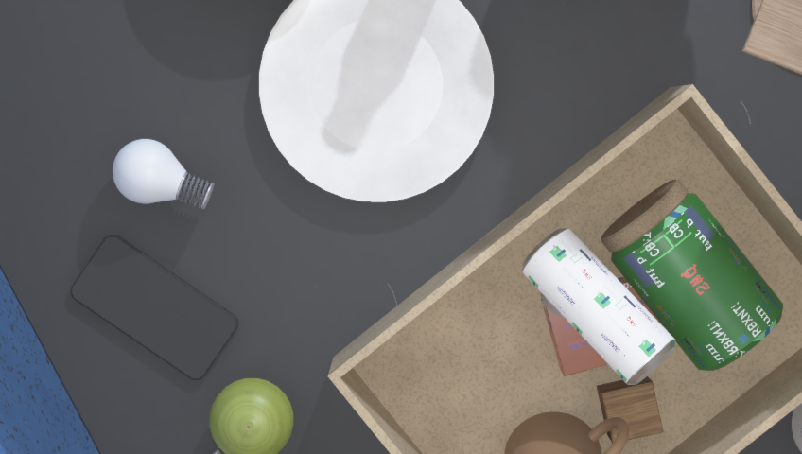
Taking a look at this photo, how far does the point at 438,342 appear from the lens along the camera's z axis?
60.91 inches

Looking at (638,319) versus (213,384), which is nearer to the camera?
(638,319)

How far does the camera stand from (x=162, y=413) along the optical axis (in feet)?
5.10

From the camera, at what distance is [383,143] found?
5.038ft

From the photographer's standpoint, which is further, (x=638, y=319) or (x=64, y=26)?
(x=64, y=26)

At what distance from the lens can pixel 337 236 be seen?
1.54 metres

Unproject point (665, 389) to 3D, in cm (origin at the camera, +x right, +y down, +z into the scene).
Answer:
(23.4, 14.4, 154.9)

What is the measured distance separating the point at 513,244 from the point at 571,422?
164 millimetres

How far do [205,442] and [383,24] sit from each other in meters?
0.40

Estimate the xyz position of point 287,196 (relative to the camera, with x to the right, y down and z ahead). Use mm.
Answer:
(-100, -27, 1543)

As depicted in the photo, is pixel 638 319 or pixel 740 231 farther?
pixel 740 231

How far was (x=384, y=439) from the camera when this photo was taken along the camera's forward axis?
1434 mm

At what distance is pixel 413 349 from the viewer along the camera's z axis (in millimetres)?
1548

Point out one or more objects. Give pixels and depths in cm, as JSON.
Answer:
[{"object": "plate", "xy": [376, 93], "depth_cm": 153.3}, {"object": "block", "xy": [631, 407], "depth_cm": 150.5}]

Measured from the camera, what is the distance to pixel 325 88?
5.029 feet

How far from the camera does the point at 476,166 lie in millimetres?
1541

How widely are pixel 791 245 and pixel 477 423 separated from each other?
315 millimetres

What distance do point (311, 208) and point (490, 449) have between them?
26.6cm
